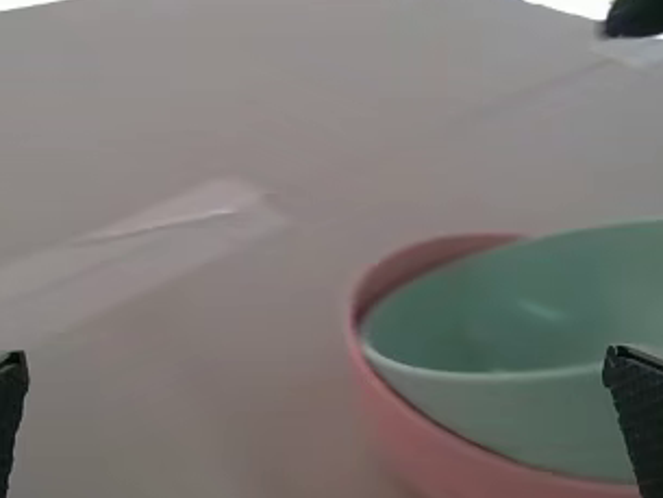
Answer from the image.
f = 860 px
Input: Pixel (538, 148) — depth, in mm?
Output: 537 mm
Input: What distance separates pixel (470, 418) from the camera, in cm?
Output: 23.3 cm
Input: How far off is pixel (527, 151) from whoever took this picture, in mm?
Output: 535 mm
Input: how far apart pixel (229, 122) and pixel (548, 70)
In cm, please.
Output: 26.7 cm
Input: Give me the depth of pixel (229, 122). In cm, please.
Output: 53.9 cm
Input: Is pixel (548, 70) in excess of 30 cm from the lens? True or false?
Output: True
